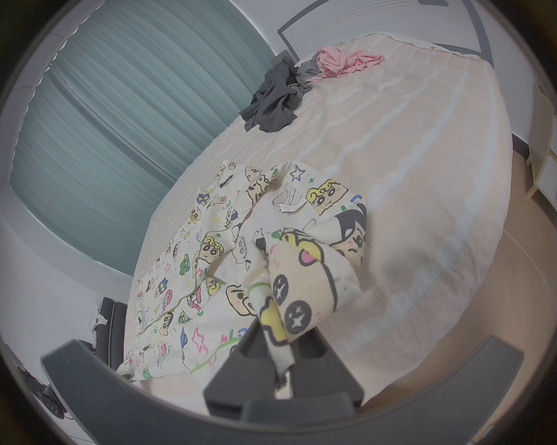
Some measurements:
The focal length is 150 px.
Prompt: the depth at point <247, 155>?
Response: Approximately 14.8 in.

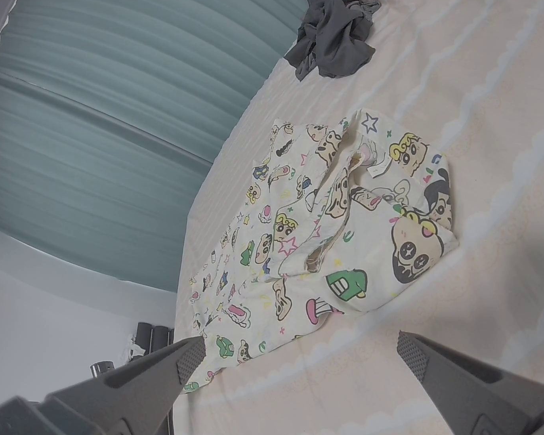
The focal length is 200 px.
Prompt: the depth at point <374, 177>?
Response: Approximately 7.5 in.

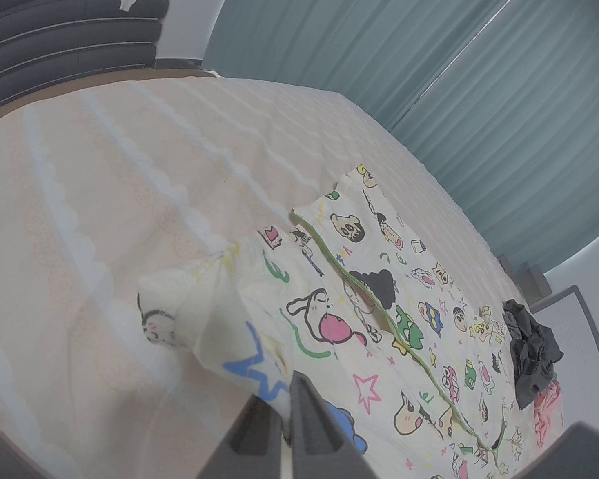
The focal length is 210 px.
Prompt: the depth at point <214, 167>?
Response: Approximately 7.5 in.

